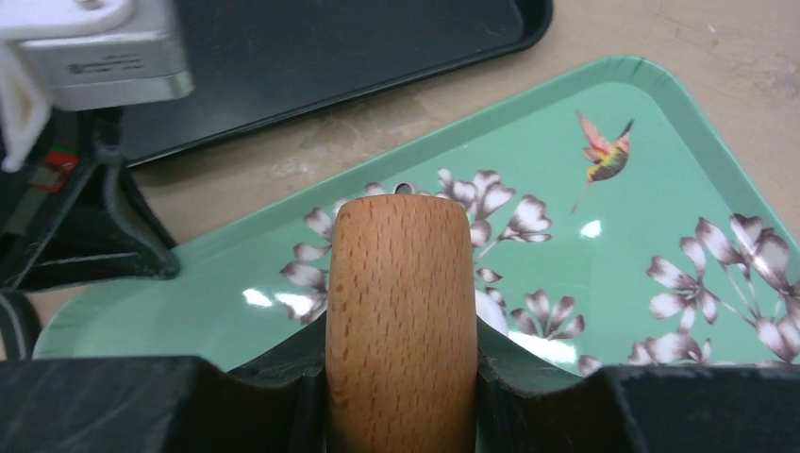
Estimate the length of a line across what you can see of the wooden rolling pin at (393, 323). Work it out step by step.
Actual span ≈ 3.3 cm
Opposite edges: (327, 323), (475, 323)
Span in pixels = 475 − 327 = 148 px
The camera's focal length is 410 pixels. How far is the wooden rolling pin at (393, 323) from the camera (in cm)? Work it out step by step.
Distance = focal length × actual span / span in pixels = 410 × 3.3 / 148 = 9.1 cm
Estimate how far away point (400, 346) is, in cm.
8.3
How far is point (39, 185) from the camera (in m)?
0.15
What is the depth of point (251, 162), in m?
0.28
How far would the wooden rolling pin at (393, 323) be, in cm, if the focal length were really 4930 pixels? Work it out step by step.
Distance = focal length × actual span / span in pixels = 4930 × 3.3 / 148 = 109.9 cm
